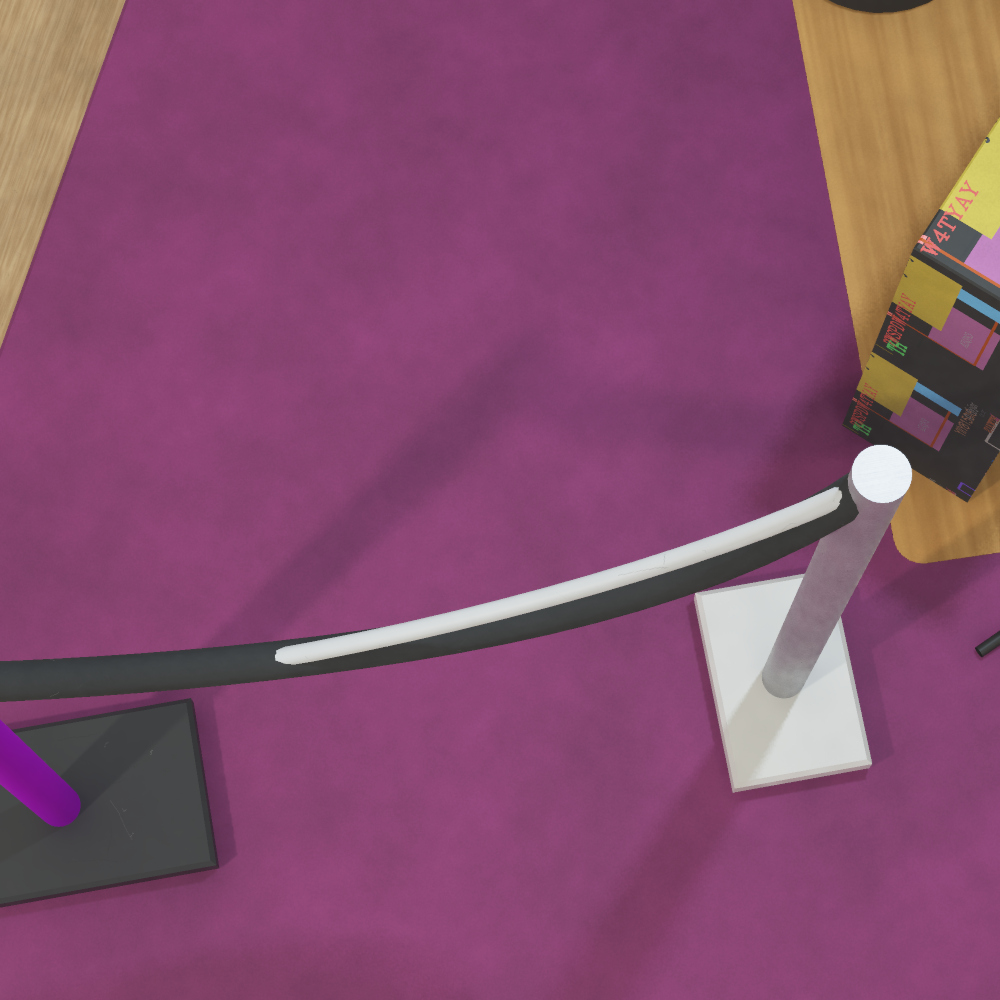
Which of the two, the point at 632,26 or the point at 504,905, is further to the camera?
the point at 632,26

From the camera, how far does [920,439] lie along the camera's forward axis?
1151 millimetres

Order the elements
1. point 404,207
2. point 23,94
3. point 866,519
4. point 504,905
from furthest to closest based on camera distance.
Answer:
point 23,94 > point 404,207 > point 504,905 > point 866,519

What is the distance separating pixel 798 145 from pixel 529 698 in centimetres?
27.0

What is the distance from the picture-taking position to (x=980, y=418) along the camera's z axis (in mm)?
1087

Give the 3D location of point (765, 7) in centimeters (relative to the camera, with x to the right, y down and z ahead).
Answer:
(11.7, -21.7, 124.5)

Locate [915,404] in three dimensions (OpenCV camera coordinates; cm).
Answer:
(16.4, -3.8, 111.8)

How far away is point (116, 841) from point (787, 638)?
289mm

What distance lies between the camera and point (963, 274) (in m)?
0.97

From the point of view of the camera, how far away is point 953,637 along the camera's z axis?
117.5cm

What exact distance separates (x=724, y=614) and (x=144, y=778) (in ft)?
0.81

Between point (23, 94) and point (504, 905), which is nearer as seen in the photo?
point (504, 905)

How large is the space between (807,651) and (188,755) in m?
0.26

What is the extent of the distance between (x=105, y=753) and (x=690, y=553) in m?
0.35

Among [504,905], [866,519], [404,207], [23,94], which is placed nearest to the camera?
[866,519]

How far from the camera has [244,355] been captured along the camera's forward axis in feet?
3.96

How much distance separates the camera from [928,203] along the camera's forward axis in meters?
1.22

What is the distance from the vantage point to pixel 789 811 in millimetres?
1157

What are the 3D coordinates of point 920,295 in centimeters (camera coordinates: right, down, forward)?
(15.1, -7.3, 101.2)

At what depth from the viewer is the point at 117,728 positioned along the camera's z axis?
1153mm

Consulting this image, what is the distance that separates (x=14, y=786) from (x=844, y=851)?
1.120 feet

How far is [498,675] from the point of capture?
1.17 m
